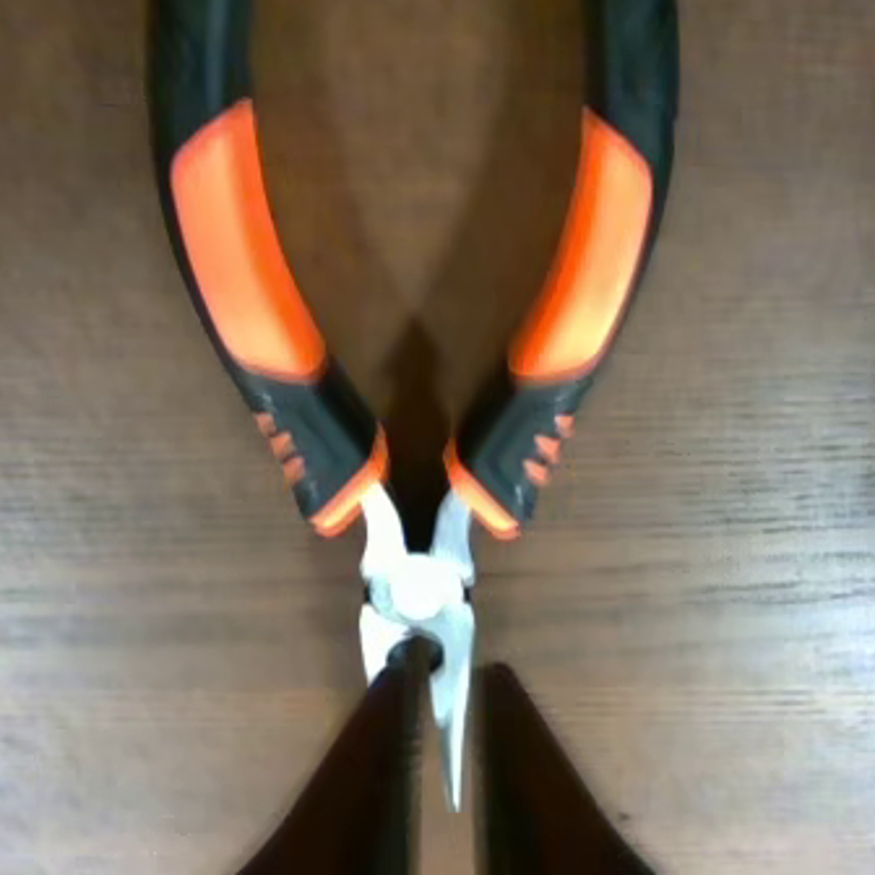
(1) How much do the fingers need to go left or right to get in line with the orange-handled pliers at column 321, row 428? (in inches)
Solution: left: 0.7
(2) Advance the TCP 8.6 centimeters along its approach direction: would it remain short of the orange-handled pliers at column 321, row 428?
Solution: no
